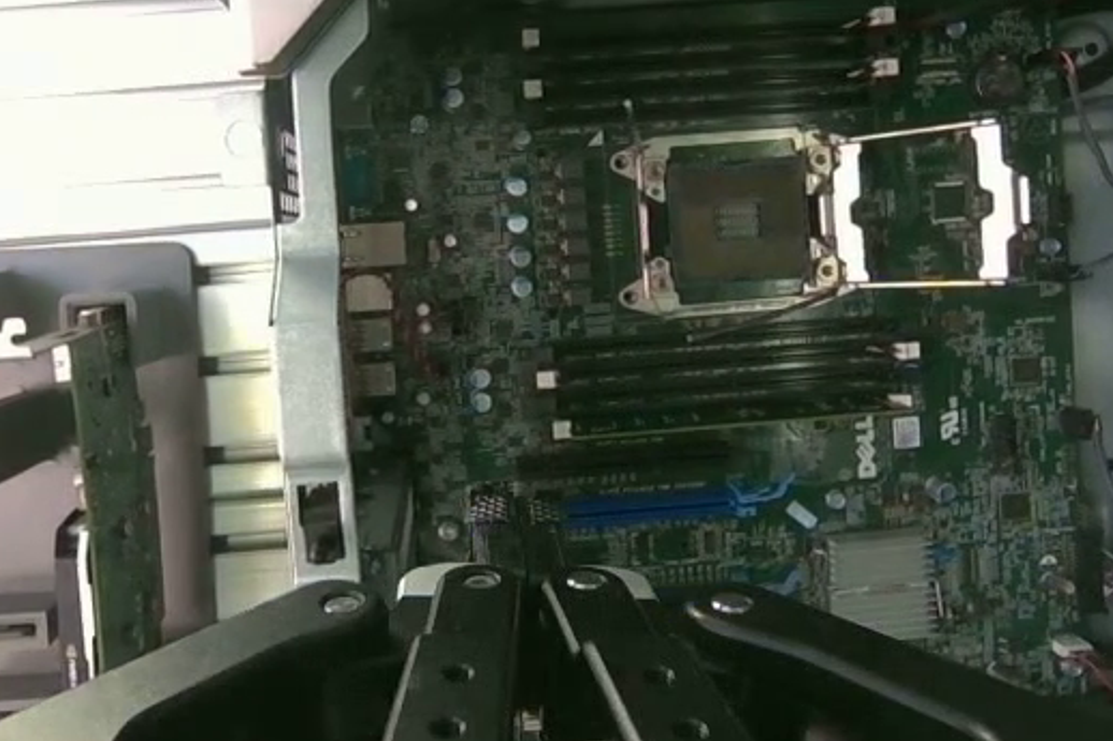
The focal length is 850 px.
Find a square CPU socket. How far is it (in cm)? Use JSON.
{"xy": [735, 213], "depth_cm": 35.0}
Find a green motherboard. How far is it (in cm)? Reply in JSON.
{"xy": [854, 452], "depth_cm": 35.6}
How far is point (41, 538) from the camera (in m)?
0.366
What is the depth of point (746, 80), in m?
0.349
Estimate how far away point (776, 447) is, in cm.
35.6
